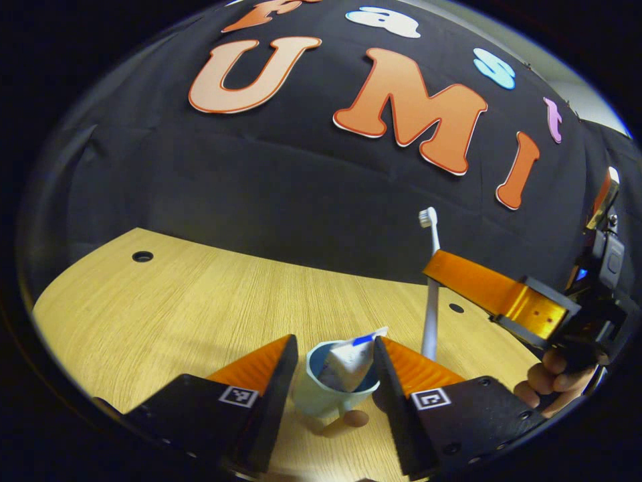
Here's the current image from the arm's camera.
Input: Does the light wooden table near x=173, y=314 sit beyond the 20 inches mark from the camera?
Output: nope
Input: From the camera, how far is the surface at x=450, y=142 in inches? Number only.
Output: 16.6
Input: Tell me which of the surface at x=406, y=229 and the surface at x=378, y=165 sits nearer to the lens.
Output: surface at x=378, y=165
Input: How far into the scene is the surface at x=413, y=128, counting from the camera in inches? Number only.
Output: 16.3
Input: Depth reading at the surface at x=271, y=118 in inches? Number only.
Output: 16.0
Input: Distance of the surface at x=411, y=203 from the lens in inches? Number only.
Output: 19.6
